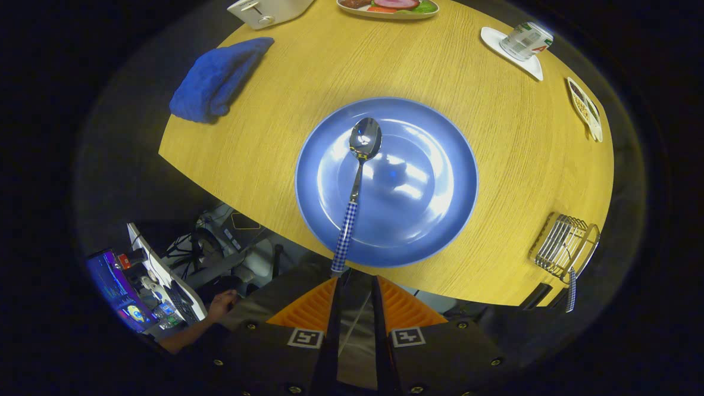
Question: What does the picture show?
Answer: A gripper faces a wooden table with a plate and a spoon in the middle, and a cloth, a can, a wire rack and other items around them.

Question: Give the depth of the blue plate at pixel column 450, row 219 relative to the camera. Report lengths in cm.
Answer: 20.9 cm

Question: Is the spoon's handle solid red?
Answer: No, the spoon's handle has a blue and white checked pattern.

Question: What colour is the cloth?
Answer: Dark blue.

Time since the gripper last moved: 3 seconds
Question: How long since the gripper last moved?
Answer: The gripper last moved 3 seconds ago.

